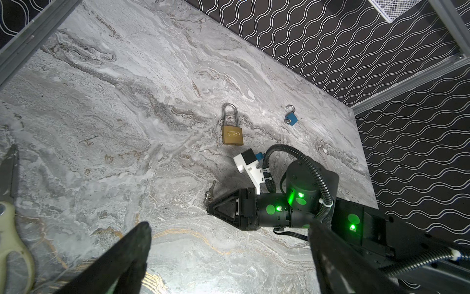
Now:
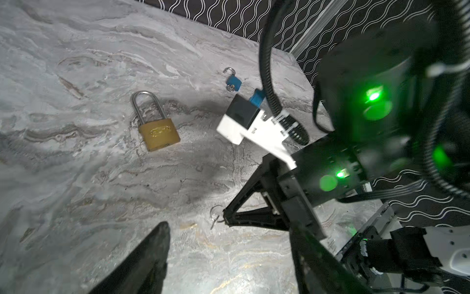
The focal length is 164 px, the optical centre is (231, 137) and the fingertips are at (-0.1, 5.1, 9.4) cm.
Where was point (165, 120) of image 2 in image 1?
[238, 128]
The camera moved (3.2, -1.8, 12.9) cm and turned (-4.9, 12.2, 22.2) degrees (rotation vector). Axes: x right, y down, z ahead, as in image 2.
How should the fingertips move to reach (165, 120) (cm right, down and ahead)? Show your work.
Match in image 1: (238, 128)
Lens distortion: small
With the camera's turn undone = (238, 128) rotated by (4.9, -12.2, -22.2) degrees = (197, 119)
Shift in x = 197 − 165 = 32 px
Pixels from centre = 197 − 231 = -34 px
Depth = (focal length × move right − pixels from centre × move ahead) / shift = (164 × 3.2 − (-34) × 12.9) / 32 = (524.8 − (-438.6)) / 32 = 963.4 / 32 = 30.1 cm
Right of the camera ≈ -12.0 cm
Down from the camera ≈ -2.9 cm
Offset = (right, down, depth) − fingertips = (-12.0, -2.9, 30.1) − (-0.1, 5.1, 9.4) = (-11.9, -8.0, 20.7) cm
Between the fingers? no
